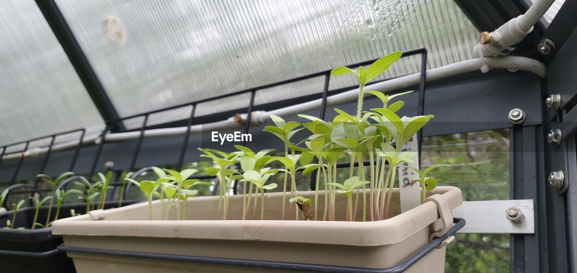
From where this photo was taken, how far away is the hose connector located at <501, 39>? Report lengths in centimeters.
43.6
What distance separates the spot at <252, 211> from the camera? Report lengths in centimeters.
44.2
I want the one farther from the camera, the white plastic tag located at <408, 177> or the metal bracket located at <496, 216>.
metal bracket
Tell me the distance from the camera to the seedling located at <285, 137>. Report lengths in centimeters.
38.5
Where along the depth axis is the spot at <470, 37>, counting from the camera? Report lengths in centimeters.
50.6
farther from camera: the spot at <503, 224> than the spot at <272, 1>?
no
